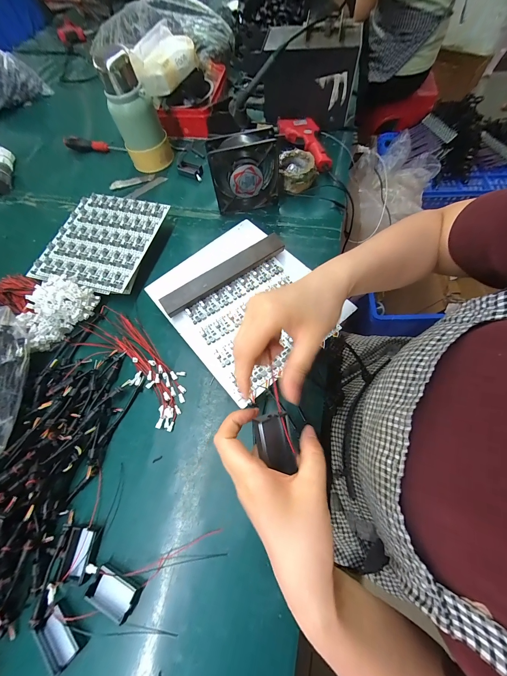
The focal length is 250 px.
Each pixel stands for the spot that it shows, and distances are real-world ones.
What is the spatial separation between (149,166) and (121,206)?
0.501 ft

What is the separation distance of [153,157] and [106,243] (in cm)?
24.8

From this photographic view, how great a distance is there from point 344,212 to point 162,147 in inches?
16.59

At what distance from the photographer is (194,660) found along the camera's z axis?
10.11 inches

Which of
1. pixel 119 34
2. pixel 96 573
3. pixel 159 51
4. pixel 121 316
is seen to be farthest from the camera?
pixel 119 34

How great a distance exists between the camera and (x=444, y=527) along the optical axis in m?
0.16

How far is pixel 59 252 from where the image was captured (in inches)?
17.96

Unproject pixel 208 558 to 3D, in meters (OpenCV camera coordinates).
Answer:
(-0.051, 0.251, 0.289)

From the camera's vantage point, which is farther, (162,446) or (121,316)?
(121,316)

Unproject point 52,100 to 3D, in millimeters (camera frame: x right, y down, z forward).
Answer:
(-574, -681, 726)

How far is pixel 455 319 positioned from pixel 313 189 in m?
0.39

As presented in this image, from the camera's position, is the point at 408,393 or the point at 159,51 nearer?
the point at 408,393

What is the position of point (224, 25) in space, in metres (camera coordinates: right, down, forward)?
(-0.072, -0.778, 0.633)

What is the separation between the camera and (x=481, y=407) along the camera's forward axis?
0.18m

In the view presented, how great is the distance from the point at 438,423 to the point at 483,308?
0.10m

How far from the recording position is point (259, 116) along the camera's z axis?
60.7 cm

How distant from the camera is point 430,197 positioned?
910mm

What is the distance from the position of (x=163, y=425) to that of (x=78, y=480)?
127 millimetres

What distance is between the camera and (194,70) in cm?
57.7

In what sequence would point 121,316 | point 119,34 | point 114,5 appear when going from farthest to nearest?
point 114,5 → point 119,34 → point 121,316

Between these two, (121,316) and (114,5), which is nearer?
(121,316)

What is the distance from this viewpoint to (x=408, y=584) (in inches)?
7.57

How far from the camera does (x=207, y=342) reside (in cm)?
36.2
